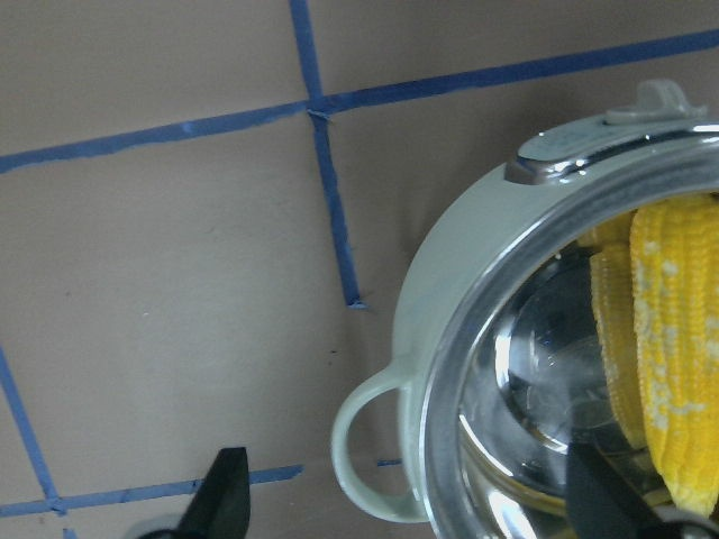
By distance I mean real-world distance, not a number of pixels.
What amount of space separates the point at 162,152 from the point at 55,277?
0.11 metres

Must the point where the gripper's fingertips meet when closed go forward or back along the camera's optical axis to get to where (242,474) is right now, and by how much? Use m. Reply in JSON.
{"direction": "back", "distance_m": 0.021}

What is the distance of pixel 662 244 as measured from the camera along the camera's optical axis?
228 mm

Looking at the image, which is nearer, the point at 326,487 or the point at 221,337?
the point at 221,337

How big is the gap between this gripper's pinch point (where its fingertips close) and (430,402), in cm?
4.3

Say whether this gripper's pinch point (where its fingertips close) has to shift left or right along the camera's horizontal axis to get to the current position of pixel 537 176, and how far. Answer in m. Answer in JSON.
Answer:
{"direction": "right", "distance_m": 0.059}

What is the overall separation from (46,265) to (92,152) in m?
0.08

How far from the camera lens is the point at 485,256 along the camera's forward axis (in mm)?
192

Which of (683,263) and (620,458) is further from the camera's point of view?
(620,458)

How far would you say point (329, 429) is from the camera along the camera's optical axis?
0.36m

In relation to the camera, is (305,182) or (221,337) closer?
(305,182)

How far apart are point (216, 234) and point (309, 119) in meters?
0.09

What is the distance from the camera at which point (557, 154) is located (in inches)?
8.34

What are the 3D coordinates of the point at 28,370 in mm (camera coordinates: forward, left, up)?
(350, 225, -66)

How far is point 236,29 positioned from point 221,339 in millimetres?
189

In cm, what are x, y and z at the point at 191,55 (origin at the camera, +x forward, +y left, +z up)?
(29.8, 9.8, 12.4)

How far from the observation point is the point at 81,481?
37.1 cm

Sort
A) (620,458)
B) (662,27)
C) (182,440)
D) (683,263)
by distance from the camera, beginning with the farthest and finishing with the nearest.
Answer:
(182,440)
(620,458)
(662,27)
(683,263)

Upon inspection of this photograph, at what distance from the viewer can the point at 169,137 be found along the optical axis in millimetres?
309

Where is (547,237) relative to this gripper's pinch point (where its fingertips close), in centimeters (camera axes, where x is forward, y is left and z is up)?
(2.6, -5.4, 7.0)

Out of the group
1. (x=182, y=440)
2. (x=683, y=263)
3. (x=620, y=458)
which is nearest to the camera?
(x=683, y=263)

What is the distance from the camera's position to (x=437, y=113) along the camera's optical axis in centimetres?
30.3

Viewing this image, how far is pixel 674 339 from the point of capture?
23.6 cm

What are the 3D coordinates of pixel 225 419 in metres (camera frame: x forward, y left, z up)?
(0.356, 0.094, -0.101)

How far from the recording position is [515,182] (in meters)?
0.23

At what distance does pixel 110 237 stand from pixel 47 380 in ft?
0.37

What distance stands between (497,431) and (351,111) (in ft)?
0.67
